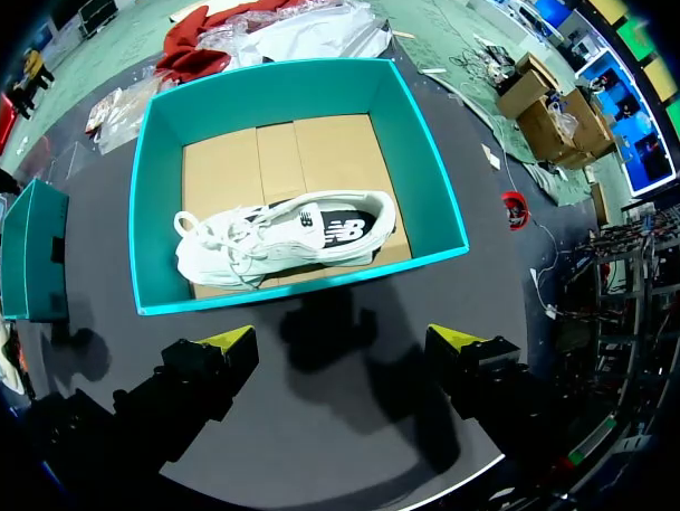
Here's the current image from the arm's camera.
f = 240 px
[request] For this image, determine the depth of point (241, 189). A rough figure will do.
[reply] Approximately 34cm.
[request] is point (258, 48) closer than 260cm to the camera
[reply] Yes.
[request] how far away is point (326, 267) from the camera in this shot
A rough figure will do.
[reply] Approximately 34cm.
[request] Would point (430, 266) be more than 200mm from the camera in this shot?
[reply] Yes.
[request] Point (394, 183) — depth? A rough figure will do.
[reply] Approximately 37cm.
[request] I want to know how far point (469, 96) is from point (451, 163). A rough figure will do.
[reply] Approximately 181cm.
